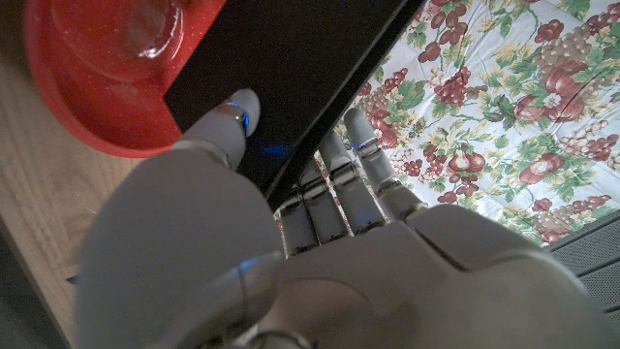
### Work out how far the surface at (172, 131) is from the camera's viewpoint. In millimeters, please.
Close to 214 mm.

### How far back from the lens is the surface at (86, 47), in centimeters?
Approximately 14.9 cm.

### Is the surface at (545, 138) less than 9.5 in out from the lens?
Nope.

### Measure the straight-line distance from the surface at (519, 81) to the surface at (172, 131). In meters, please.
I get 0.769 m.

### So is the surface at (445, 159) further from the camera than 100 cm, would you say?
Nope.

